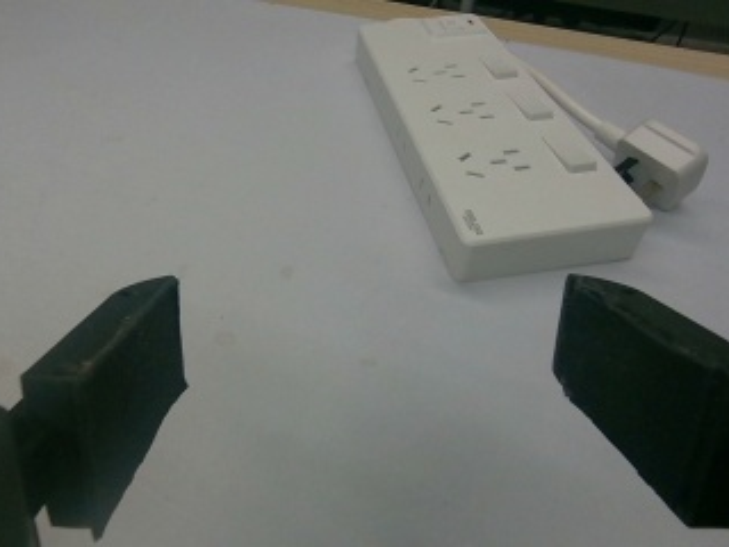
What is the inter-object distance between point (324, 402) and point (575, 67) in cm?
30.5

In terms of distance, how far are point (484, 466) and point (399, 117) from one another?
182mm

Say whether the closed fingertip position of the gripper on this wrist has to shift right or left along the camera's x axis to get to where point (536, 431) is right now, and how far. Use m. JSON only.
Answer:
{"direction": "right", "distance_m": 0.061}

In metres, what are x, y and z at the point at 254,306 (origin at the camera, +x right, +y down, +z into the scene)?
(-0.048, 0.014, 0.210)

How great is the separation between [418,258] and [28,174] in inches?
8.76

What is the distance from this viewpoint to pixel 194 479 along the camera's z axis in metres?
0.162

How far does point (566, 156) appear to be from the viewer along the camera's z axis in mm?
243

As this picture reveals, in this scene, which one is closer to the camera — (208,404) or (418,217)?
(208,404)

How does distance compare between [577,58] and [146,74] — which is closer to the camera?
[146,74]

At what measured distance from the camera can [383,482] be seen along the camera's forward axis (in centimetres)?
16.5

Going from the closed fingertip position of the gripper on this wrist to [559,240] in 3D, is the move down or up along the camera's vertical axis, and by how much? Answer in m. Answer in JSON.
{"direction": "up", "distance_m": 0.020}

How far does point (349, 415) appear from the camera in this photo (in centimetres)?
18.0

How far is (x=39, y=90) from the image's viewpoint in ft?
1.066

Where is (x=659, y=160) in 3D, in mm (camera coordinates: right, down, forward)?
(137, -53, 242)

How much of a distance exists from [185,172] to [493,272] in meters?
0.173

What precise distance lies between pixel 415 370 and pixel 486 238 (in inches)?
2.45

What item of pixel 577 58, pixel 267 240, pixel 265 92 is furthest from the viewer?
pixel 577 58

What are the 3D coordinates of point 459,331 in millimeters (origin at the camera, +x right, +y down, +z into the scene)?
(38, 24, 207)

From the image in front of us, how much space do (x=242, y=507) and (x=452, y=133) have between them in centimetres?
19.7

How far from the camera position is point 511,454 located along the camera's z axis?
0.573ft

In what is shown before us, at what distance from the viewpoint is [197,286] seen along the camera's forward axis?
216 millimetres

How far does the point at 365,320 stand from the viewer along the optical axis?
20.9 cm

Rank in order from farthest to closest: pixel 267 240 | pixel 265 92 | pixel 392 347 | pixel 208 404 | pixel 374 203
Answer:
1. pixel 265 92
2. pixel 374 203
3. pixel 267 240
4. pixel 392 347
5. pixel 208 404

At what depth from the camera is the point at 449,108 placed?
27.3 centimetres

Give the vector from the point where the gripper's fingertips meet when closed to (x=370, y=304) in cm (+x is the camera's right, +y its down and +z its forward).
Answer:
(0.3, 0.7, 10.1)

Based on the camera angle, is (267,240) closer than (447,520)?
No

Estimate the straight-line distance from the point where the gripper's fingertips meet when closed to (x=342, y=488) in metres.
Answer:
0.082
